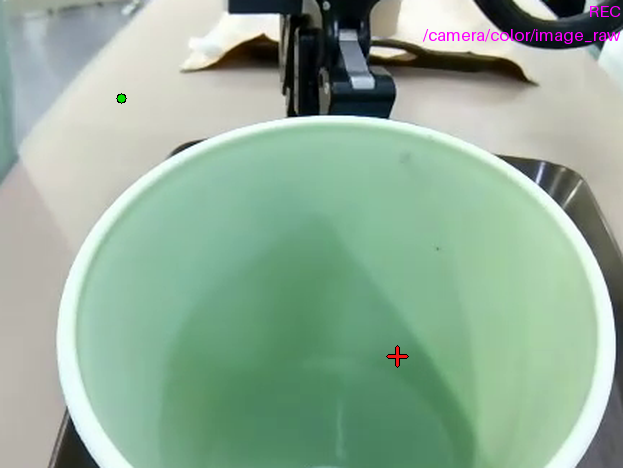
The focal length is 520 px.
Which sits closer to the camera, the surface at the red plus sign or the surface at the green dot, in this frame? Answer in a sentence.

In the comparison between the surface at the red plus sign and the surface at the green dot, the closer to the camera is the surface at the red plus sign.

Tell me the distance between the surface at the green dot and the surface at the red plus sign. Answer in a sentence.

The 3D distance between the surface at the green dot and the surface at the red plus sign comes to 15.6 inches.

